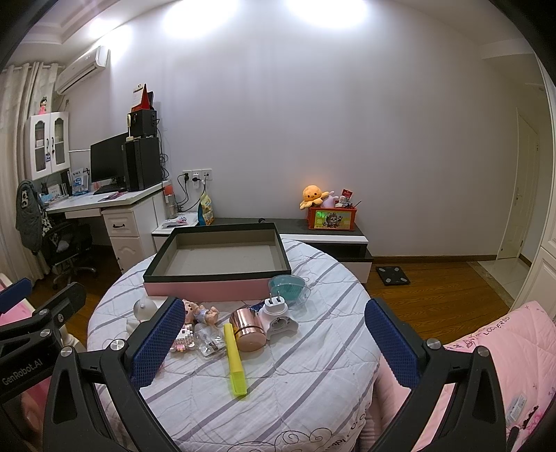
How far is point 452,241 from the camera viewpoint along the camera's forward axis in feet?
5.42

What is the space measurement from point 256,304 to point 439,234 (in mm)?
2082

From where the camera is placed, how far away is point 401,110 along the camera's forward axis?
1.23 m

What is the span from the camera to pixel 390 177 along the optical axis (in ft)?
4.82

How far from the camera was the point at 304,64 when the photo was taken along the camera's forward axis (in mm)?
1157

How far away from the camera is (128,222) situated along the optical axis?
1.14 m

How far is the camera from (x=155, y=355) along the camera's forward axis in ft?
0.23

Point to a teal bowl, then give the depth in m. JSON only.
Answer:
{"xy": [288, 287], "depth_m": 0.350}

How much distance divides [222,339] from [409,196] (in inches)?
70.74

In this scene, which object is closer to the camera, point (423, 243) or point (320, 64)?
point (320, 64)

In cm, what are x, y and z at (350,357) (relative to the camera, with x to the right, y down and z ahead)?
(11.0, 17.1, 26.0)

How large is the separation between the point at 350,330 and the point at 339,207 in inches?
47.62

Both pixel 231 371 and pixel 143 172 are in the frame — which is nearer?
pixel 231 371

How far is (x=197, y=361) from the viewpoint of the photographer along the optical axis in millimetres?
255

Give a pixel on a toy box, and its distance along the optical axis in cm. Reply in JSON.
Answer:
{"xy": [332, 217], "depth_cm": 141.6}

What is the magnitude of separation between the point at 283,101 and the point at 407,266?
1.75 m

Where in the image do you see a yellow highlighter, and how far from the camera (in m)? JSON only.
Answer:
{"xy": [235, 362], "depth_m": 0.237}

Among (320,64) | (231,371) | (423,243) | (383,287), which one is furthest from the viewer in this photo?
(423,243)

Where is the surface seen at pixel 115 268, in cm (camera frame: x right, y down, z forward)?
(-151.9, 28.7, 163.1)

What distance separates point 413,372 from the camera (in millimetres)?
56

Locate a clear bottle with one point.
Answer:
(209, 342)

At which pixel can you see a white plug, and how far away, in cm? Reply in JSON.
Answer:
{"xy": [278, 313], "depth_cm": 30.2}

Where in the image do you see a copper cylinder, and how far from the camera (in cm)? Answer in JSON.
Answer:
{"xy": [247, 329], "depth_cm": 27.7}
